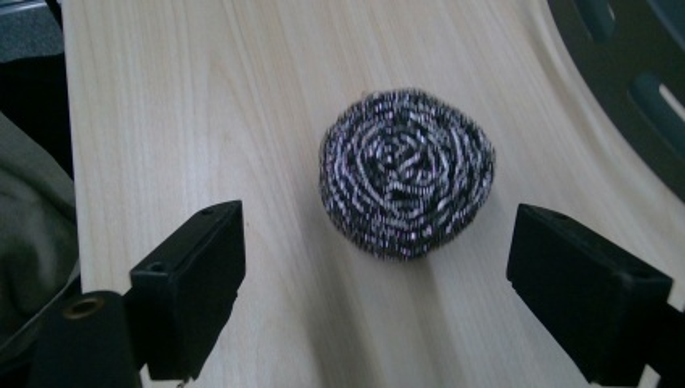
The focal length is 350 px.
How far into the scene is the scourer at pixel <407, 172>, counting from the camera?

11.0 cm

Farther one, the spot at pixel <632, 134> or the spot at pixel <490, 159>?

the spot at pixel <632, 134>

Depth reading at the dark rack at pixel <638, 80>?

13.9 cm

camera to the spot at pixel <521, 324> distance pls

13.4 cm

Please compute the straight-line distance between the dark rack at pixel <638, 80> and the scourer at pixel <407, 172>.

10.9 cm

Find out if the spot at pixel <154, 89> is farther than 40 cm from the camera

no

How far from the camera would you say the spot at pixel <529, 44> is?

16.8 cm

